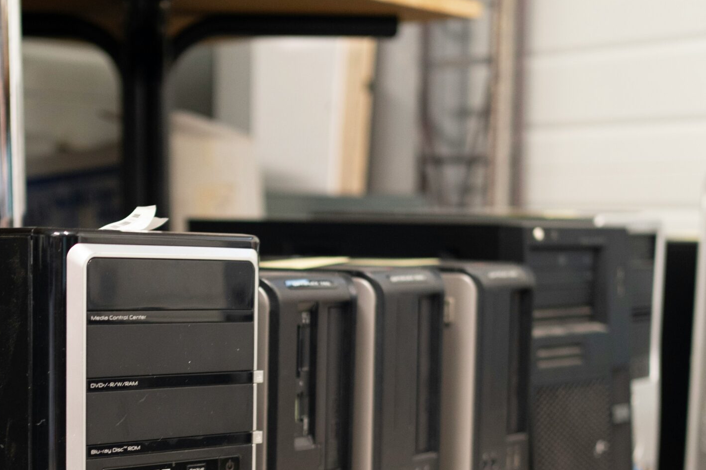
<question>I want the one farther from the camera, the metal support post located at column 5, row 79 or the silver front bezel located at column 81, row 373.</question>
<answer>the metal support post</answer>
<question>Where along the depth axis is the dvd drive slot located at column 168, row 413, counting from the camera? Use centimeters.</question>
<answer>123.2 centimeters</answer>
